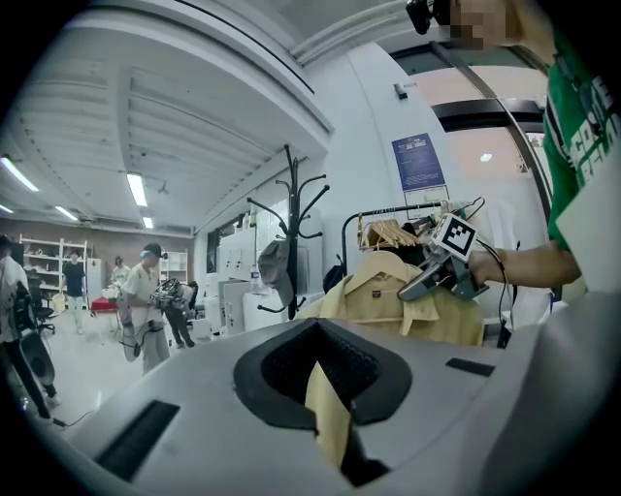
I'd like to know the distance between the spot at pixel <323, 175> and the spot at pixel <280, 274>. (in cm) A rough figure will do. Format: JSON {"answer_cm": 54}
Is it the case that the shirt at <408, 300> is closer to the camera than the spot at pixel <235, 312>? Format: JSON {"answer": true}
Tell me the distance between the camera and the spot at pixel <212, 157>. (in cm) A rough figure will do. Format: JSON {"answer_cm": 155}
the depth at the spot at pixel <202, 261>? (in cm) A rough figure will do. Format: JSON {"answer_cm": 408}
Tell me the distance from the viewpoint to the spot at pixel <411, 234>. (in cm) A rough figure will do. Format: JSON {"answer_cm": 61}
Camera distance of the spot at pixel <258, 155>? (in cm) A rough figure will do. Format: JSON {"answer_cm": 167}
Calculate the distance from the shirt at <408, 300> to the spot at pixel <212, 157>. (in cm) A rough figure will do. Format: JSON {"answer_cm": 240}
